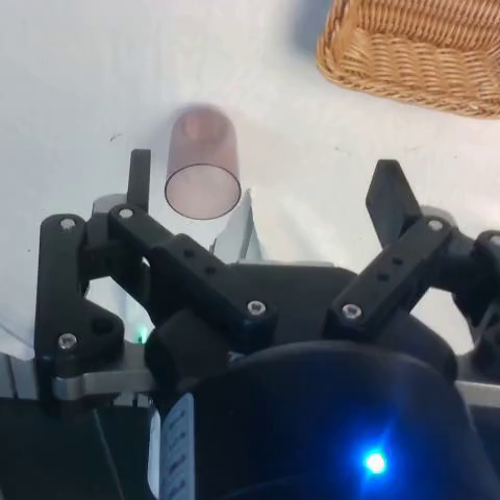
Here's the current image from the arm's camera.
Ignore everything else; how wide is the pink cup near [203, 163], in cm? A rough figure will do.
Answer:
It's about 6 cm across.
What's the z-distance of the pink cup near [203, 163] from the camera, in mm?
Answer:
Depth: 551 mm.
